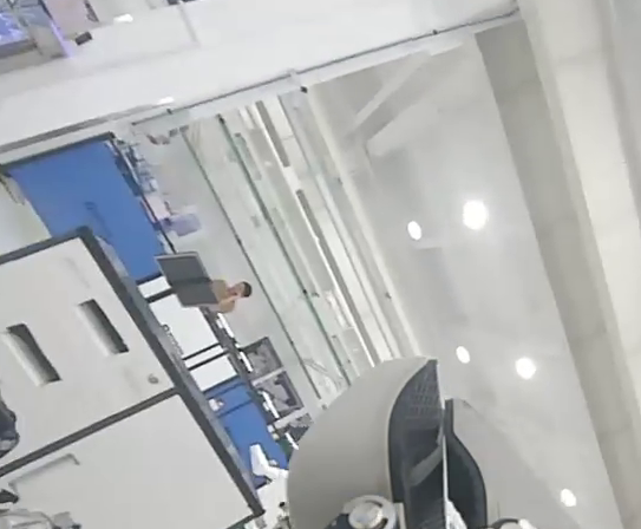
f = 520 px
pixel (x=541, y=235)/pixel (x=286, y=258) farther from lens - pixel (x=286, y=258)
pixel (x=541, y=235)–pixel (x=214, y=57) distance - 2.2 meters
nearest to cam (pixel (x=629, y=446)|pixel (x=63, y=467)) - pixel (x=63, y=467)
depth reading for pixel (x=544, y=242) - 3.5 meters
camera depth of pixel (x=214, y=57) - 3.2 meters
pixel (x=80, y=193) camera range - 3.4 meters
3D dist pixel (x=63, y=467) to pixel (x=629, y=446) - 3.7 meters
